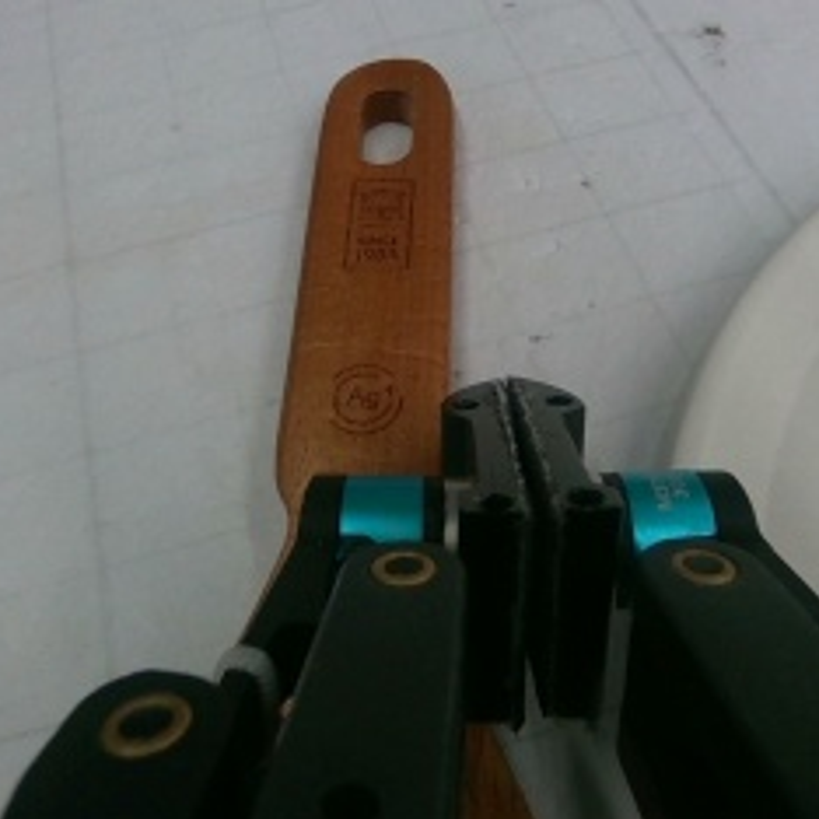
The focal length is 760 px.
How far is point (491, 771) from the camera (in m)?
0.085
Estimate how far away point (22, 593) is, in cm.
10.7
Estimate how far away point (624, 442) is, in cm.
11.5
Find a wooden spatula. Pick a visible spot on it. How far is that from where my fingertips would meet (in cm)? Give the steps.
Where the fingertips would meet: at (487, 463), depth ~ 11.2 cm
Wooden spatula: at (372, 323), depth ~ 11.6 cm
Forward = object depth - fingertip depth = 11.6 - 11.2 = 0.4 cm
Right of the fingertips ~ -1.7 cm
Down from the fingertips ~ -2.1 cm
Total distance = sqrt(forward**2 + right**2 + down**2) = sqrt(0.4**2 + (-1.7)**2 + (-2.1)**2) = 2.7 cm
